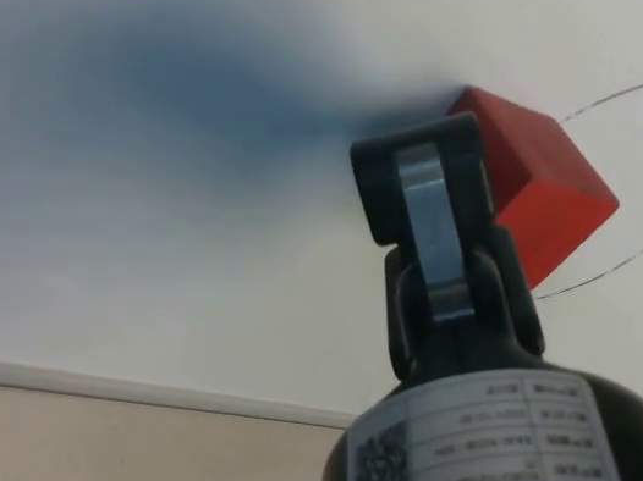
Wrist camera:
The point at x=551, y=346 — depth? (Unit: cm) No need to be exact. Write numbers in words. Forty-seven centimetres
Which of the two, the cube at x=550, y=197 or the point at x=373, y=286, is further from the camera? The point at x=373, y=286
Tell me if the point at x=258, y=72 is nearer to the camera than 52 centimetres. Yes
